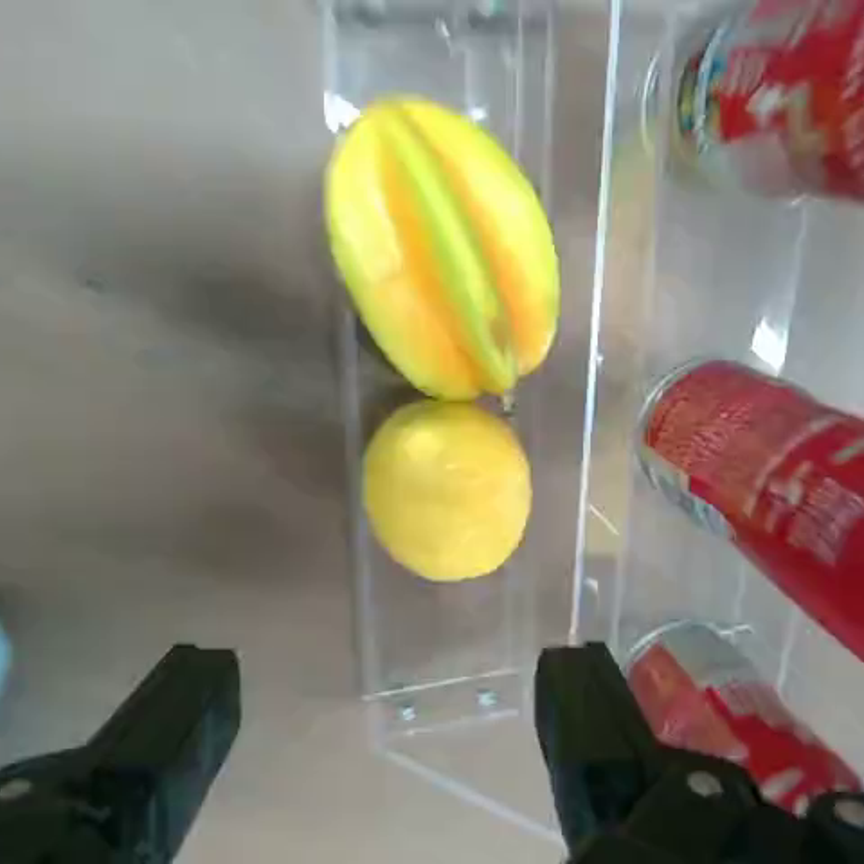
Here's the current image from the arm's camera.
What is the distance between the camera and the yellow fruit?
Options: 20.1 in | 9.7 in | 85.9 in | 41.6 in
9.7 in
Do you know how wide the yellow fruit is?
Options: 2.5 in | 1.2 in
2.5 in
